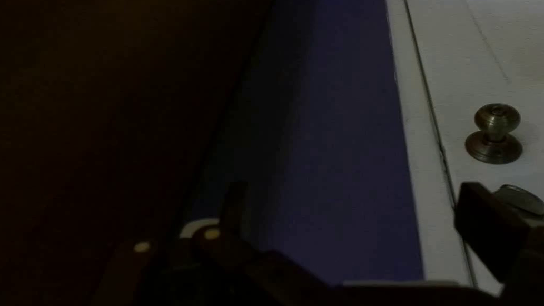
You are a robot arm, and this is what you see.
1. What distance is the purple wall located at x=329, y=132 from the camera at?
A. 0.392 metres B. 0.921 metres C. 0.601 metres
C
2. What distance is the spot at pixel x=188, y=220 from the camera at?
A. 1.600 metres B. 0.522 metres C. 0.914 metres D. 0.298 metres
B
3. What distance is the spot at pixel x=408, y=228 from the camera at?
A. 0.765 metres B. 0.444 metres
B
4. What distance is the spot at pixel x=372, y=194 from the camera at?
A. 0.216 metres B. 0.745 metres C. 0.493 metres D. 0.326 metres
C
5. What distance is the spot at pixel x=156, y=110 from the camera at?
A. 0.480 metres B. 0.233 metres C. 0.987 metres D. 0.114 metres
A
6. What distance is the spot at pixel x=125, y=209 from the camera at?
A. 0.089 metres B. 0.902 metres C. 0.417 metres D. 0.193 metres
C
